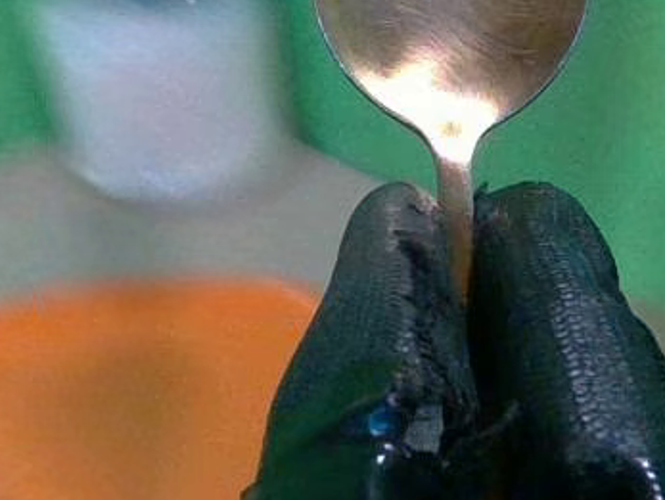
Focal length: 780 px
depth of the spot at (x=236, y=158)	374 mm
the spot at (x=524, y=83) or the spot at (x=165, y=75) in front	the spot at (x=524, y=83)
viewer distance to the spot at (x=547, y=23)	105 mm
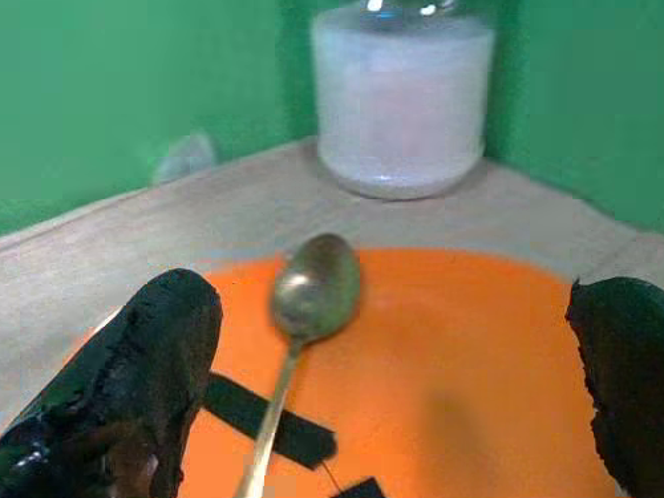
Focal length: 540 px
depth of the spot at (x=218, y=33)	323 mm
the spot at (x=149, y=359) or the spot at (x=83, y=170) in front	the spot at (x=149, y=359)
viewer distance to the spot at (x=92, y=181)	332 mm
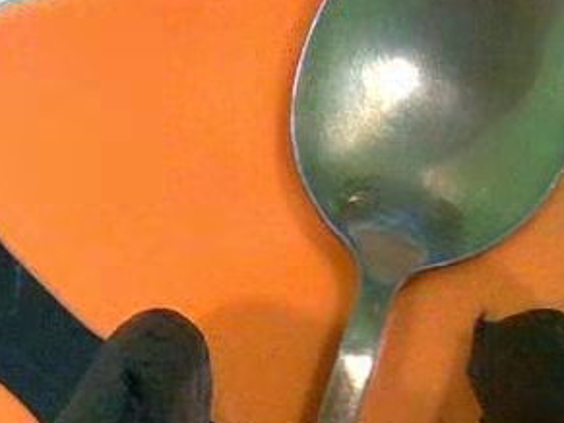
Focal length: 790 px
depth of the spot at (x=332, y=418)	97 mm
viewer distance to the spot at (x=450, y=0)	116 mm
